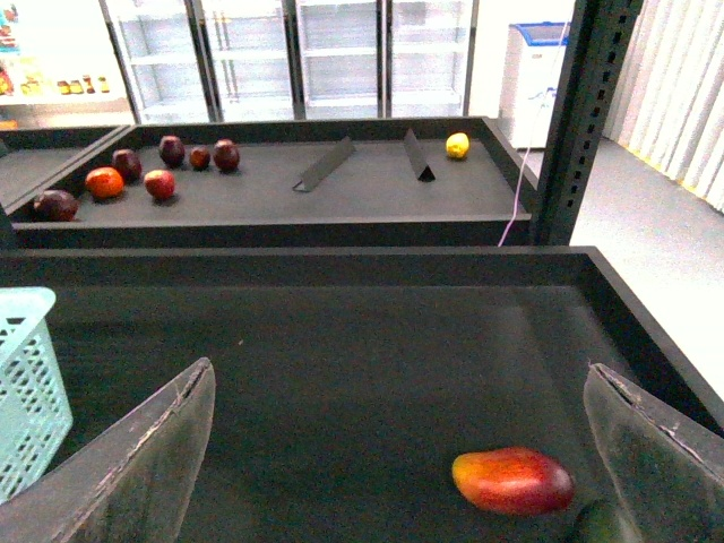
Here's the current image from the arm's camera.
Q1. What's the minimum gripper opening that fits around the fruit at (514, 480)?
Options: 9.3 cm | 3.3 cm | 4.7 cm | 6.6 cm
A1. 6.6 cm

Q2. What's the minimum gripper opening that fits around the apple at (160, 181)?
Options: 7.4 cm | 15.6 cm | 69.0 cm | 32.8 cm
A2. 7.4 cm

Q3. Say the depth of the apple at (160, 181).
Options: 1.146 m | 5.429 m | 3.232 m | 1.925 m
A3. 1.146 m

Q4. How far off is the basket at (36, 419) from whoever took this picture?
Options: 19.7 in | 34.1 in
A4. 19.7 in

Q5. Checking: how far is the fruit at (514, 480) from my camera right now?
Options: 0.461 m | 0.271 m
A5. 0.461 m

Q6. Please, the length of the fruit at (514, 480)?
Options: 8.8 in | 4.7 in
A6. 4.7 in

